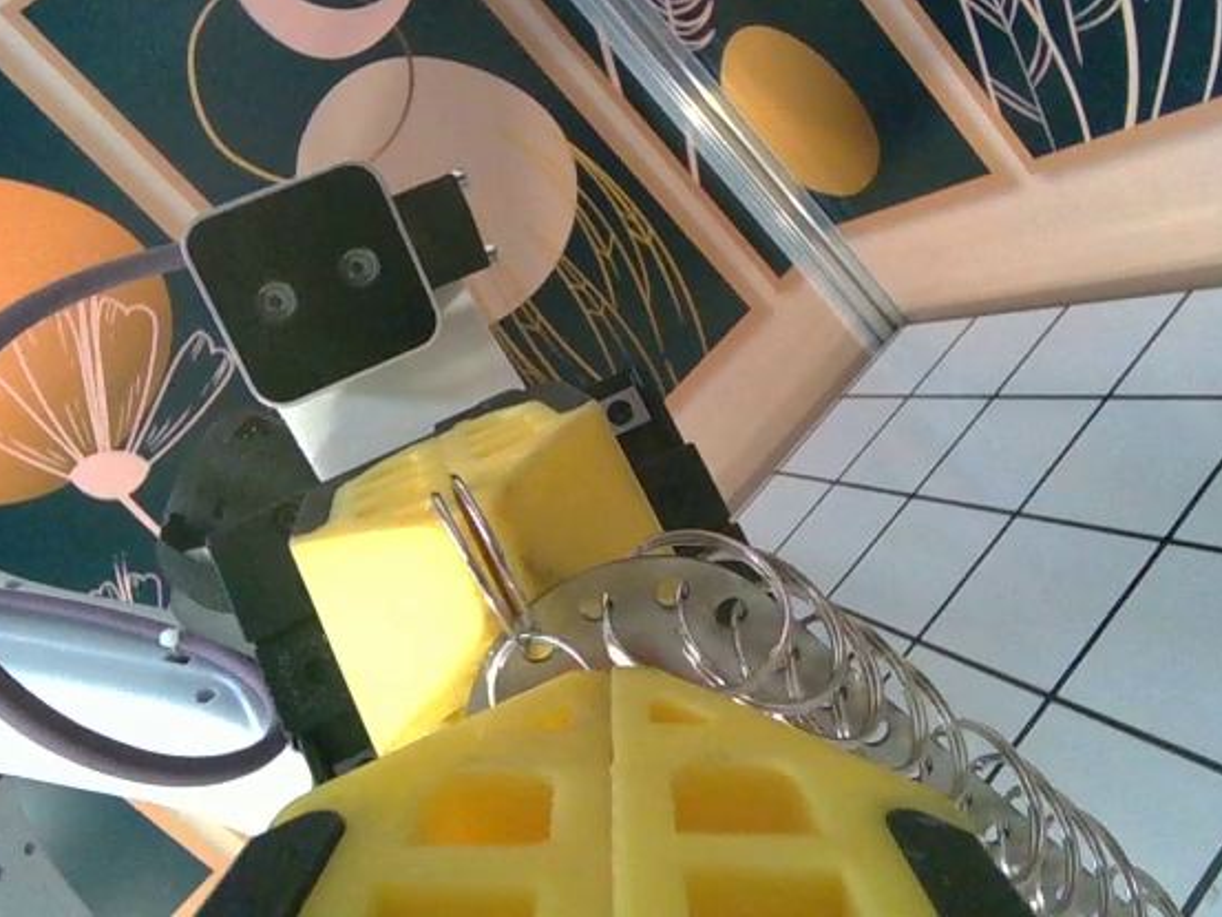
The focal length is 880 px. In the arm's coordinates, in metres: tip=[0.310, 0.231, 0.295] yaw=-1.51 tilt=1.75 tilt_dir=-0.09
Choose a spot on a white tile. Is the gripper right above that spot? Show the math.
White tile: at (1196, 663)
Going straight down, the gripper lands: below the picture
Gap right in the picture ~ 0.100 m
Gap up in the picture ~ 0.253 m
Picture right, in the arm's axes = (cos(yaw), sin(yaw)) = (cos(-1.51), sin(-1.51)) = (0.061, -0.998)
Picture up, in the arm's axes = (-sin(yaw), cos(yaw)) = (0.998, 0.061)
Move = gap right * picture right + gap up * picture up = 0.100 * (0.061, -0.998) + 0.253 * (0.998, 0.061) = (0.259, -0.084) m
Goal = tip + move = (0.310, 0.231) + (0.259, -0.084) = (0.569, 0.147) m
Distance to move = sqrt(0.259**2 + (-0.084)**2) = 0.272 m
Lined up (within 0.02 m)? 0.272 >= 0.02, so no
